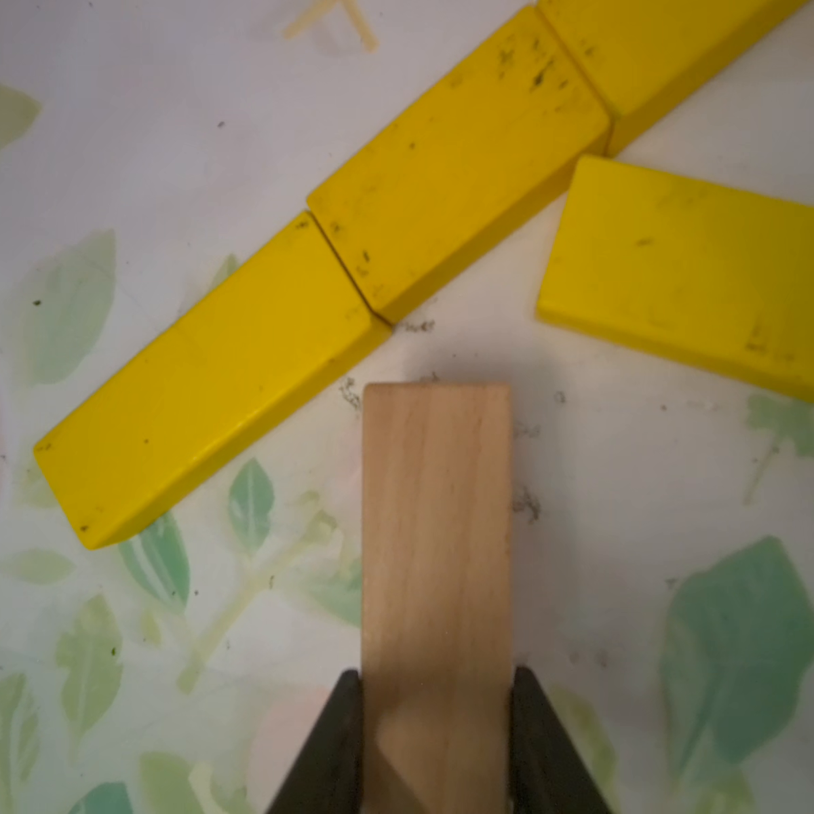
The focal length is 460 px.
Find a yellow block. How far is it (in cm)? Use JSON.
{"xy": [475, 157], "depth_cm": 9.8}
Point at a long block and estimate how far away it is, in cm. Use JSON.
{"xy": [281, 329], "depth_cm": 10.7}
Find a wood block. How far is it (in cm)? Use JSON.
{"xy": [435, 612], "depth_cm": 8.6}
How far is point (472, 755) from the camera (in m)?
0.081
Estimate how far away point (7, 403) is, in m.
0.131
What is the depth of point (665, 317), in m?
0.092
